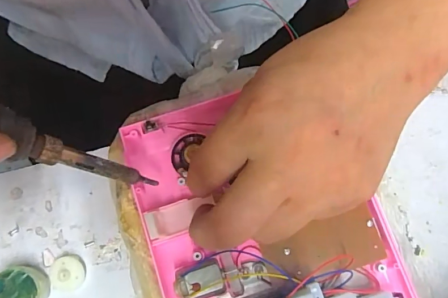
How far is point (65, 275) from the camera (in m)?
0.244
